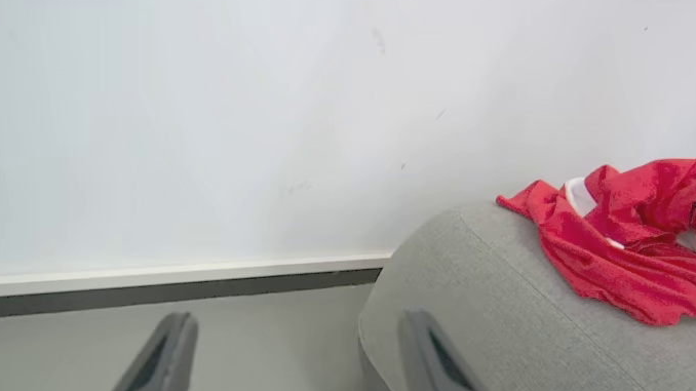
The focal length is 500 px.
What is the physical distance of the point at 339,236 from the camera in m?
0.882

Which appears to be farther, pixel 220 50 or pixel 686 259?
pixel 220 50

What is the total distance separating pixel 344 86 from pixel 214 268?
0.330 meters

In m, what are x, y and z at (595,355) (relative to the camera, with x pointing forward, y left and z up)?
(0.452, -0.221, -0.143)

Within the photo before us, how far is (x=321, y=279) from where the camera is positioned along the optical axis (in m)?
0.912

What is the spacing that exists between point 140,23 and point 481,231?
430 mm

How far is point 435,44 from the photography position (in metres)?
0.759

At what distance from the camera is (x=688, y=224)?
0.484 m

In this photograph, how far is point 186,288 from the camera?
0.759 metres

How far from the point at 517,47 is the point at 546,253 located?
0.419 meters

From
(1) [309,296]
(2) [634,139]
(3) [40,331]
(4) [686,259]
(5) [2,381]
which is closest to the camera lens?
(4) [686,259]

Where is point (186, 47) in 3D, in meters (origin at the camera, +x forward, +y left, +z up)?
(0.580, 0.182, 0.165)

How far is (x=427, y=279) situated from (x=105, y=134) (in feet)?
1.353

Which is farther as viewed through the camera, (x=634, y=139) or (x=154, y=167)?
(x=634, y=139)

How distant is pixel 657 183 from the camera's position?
51.1cm

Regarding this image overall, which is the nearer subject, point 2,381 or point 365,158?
point 2,381

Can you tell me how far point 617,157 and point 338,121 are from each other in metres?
0.721

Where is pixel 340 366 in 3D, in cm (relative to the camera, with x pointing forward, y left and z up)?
(76.3, 1.0, -26.9)

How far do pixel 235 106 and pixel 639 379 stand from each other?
1.713 ft

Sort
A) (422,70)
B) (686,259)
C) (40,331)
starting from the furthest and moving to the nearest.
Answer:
1. (422,70)
2. (40,331)
3. (686,259)

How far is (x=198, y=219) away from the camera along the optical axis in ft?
2.330

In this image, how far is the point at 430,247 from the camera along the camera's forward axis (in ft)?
1.962

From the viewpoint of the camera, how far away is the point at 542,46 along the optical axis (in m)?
0.865
